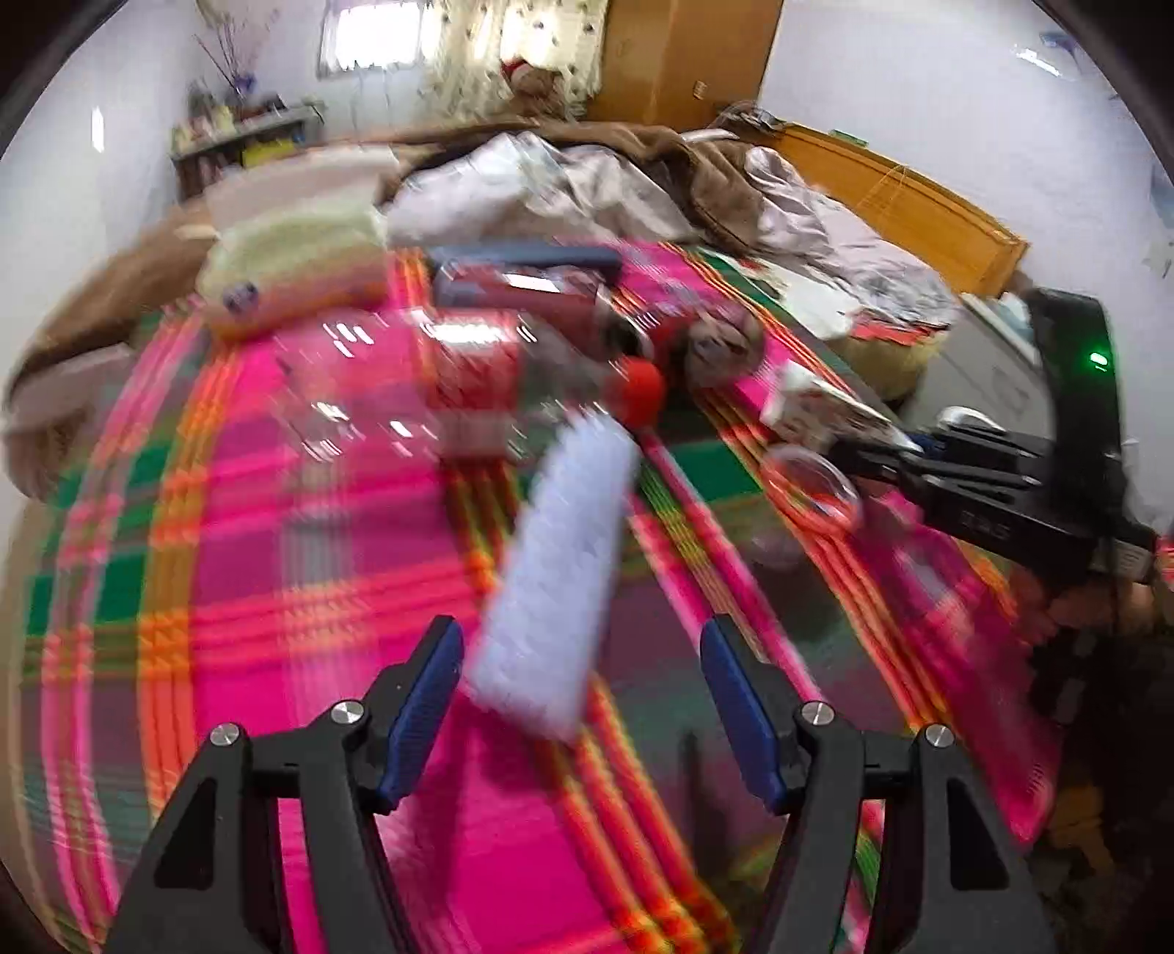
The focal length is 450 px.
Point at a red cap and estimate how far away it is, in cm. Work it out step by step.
Position in the image: (642, 382)
Endpoints: (641, 359), (641, 428)
Apparent span = 428 − 359 = 69 px
True span ≈ 2.9 cm
Depth = focal length × true span / apparent span = 450 × 2.9 / 69 = 18.9 cm
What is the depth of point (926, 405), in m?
0.81
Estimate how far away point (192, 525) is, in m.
0.14
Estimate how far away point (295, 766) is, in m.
0.06
